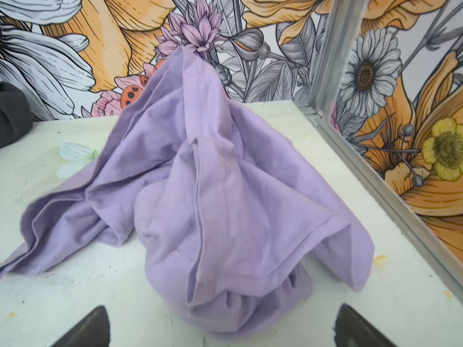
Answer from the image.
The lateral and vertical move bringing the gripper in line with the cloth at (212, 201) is 0.4 cm to the left and 1.6 cm up.
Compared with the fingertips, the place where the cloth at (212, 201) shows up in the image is higher.
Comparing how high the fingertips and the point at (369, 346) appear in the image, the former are higher.
